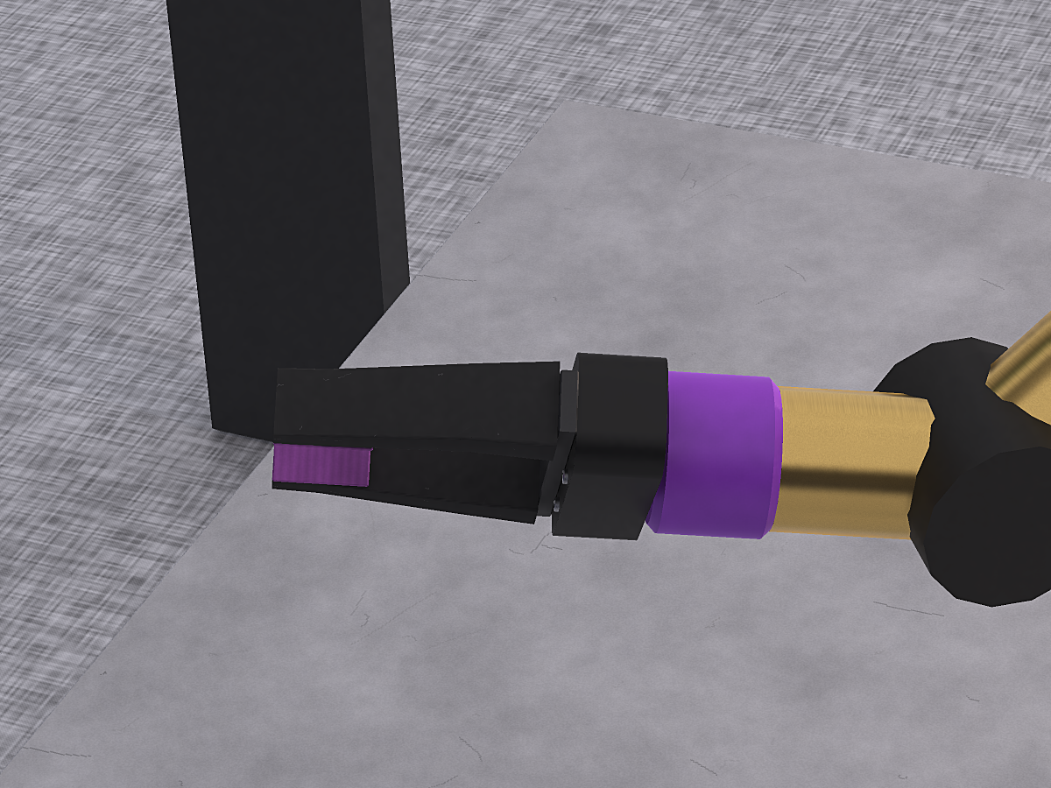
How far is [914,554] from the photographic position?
5.124 ft

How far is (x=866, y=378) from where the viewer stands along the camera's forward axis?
167.6 cm

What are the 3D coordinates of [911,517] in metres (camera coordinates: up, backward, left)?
(-0.040, -1.205, -0.126)

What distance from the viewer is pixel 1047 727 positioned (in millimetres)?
1462

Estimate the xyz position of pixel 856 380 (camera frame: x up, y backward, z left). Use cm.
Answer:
(0.6, -167.5, -15.0)

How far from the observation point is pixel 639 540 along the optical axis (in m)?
1.579

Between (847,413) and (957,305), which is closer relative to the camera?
(847,413)

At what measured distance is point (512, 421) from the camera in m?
1.173

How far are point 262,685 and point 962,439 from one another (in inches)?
16.19

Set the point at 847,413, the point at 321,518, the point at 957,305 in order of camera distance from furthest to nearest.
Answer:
1. the point at 957,305
2. the point at 321,518
3. the point at 847,413

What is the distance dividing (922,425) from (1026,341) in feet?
0.152

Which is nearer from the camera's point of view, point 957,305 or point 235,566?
point 235,566

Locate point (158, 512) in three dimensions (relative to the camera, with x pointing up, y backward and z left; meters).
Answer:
(-0.089, -2.753, 0.274)

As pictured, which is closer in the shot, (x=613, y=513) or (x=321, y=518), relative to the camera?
(x=613, y=513)

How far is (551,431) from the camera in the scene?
117.1cm

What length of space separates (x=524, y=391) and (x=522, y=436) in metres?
0.015

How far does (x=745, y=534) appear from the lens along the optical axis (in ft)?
3.985

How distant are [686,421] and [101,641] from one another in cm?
147.8

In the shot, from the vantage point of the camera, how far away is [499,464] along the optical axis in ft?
4.096

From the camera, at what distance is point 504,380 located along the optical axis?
3.862 feet

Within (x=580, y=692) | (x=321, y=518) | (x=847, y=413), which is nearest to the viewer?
(x=847, y=413)

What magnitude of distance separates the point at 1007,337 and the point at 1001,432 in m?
0.514

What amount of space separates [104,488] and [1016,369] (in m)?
1.644
